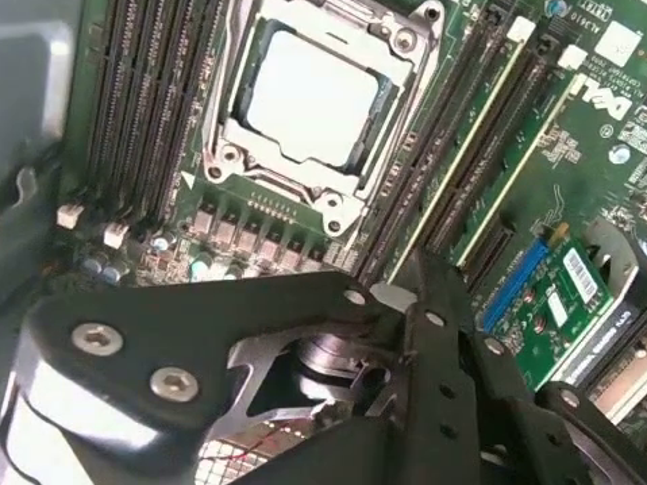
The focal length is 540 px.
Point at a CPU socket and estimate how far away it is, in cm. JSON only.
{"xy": [323, 77], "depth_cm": 20.2}
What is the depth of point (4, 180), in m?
0.206
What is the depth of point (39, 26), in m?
0.186
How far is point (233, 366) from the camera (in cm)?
9.1
